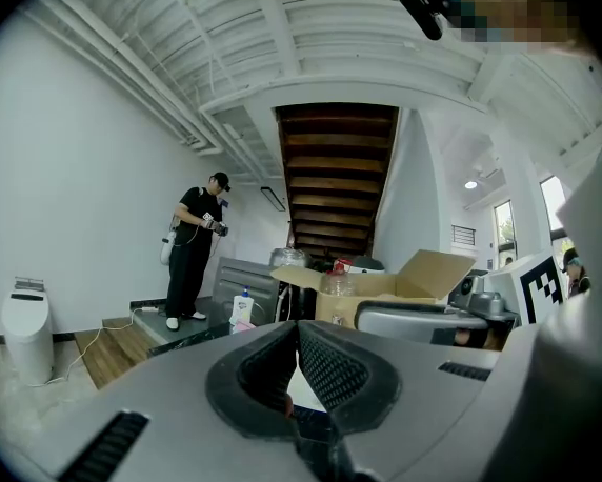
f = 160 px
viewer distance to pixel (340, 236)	255 cm
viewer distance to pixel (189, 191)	143 cm
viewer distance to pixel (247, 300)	68 cm
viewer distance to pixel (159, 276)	160 cm
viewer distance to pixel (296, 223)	268 cm
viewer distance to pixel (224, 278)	103 cm
